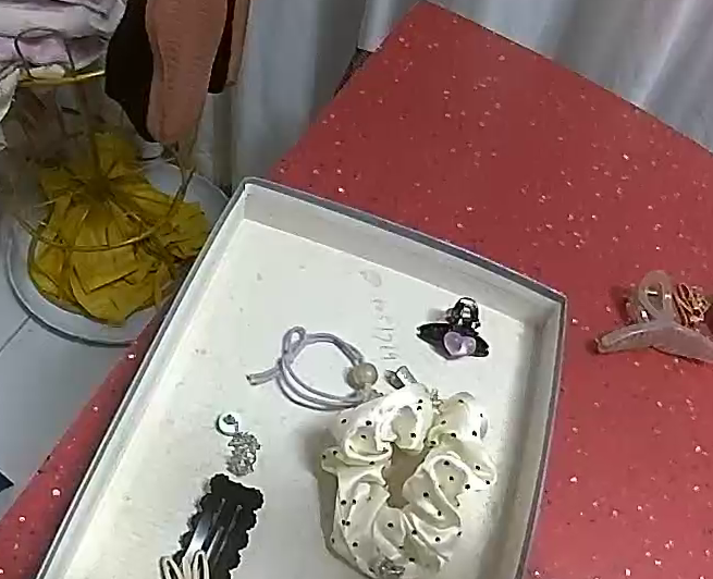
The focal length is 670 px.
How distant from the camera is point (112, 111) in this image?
108.4cm

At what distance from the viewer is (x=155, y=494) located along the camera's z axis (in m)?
0.310

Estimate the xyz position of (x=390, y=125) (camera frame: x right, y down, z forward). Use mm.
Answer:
(31, -129, 523)

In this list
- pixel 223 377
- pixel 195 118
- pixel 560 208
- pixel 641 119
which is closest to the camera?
pixel 223 377

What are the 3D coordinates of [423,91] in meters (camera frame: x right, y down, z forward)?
(0.064, -0.170, 0.563)

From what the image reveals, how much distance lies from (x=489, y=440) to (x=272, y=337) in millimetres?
135

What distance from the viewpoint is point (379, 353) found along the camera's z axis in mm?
386

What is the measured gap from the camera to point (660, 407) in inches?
16.48

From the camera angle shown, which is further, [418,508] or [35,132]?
[35,132]

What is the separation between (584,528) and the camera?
35.4cm

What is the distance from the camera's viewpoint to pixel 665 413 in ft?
1.367

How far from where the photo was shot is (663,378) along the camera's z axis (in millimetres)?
434

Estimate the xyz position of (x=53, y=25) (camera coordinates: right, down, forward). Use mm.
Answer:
(-293, -296, 628)

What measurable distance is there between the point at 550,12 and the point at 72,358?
2.733ft

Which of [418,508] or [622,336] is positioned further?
[622,336]

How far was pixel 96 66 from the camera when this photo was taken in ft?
2.263

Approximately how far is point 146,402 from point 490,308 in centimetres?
22.1

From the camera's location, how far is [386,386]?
1.227 feet

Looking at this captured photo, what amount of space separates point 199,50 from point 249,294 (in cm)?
37.1

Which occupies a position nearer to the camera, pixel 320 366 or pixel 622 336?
pixel 320 366

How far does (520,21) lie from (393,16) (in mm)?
155

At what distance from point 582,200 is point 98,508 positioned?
0.424m

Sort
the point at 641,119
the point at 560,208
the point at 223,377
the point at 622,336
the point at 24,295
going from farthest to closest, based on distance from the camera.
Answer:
the point at 24,295 > the point at 641,119 > the point at 560,208 > the point at 622,336 > the point at 223,377
